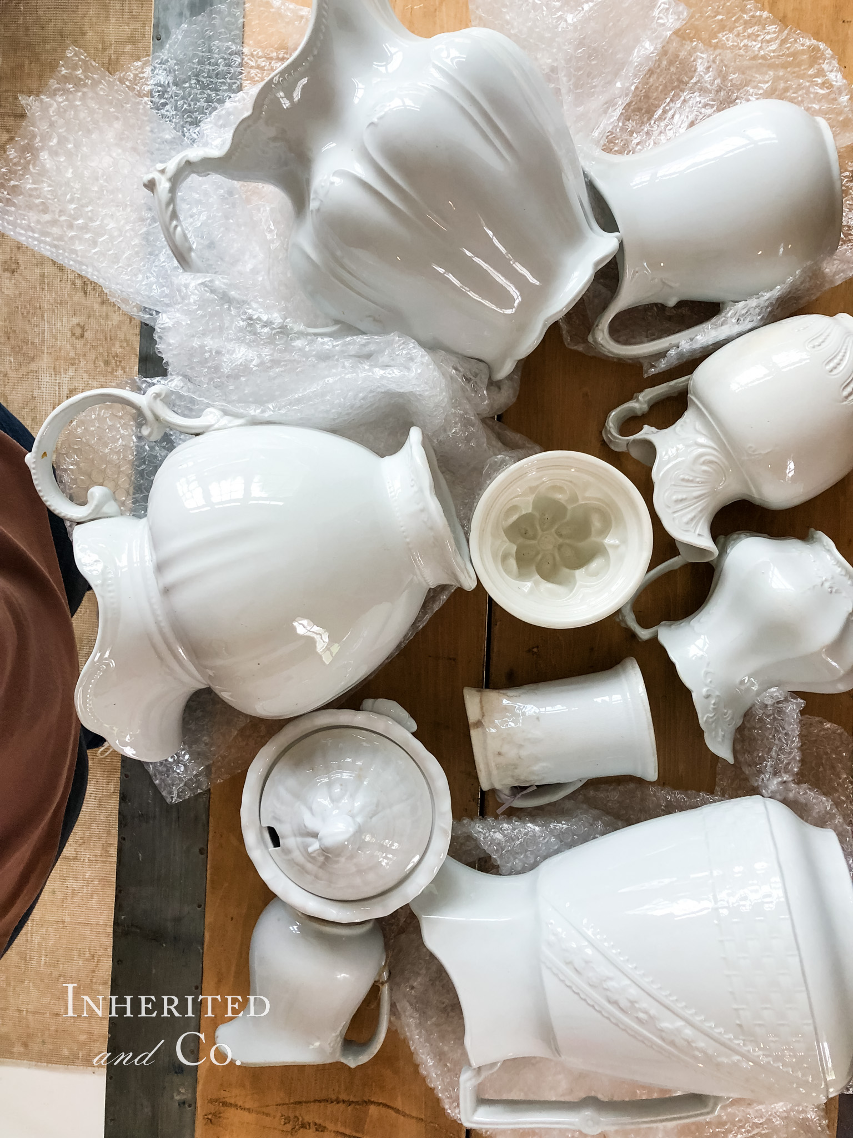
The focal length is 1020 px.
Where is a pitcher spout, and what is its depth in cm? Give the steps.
Location: (131, 647)
Edge pixels: (110, 519), (149, 760)
Apparent size = √((149 − 110)² + (760 − 519)²) = 244 px
True size ≈ 14.3 cm
Distance from the camera = focal length × true size / apparent size = 1020 × 14.3 / 244 = 59.8 cm
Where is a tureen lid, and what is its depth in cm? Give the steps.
Location: (346, 815)
Edge pixels: (307, 715), (385, 913)
Apparent size = √((385 − 307)² + (913 − 715)²) = 213 px
True size ≈ 13.4 cm
Distance from the camera = focal length × true size / apparent size = 1020 × 13.4 / 213 = 64.2 cm
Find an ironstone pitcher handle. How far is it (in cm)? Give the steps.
Location: (149, 432)
Edge pixels: (33, 482), (247, 418)
Apparent size = √((247 − 33)² + (482 − 418)²) = 223 px
True size ≈ 13.2 cm
Distance from the camera = focal length × true size / apparent size = 1020 × 13.2 / 223 = 60.4 cm
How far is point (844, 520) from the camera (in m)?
0.707
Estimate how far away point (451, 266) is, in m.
0.596
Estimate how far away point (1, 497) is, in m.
0.623
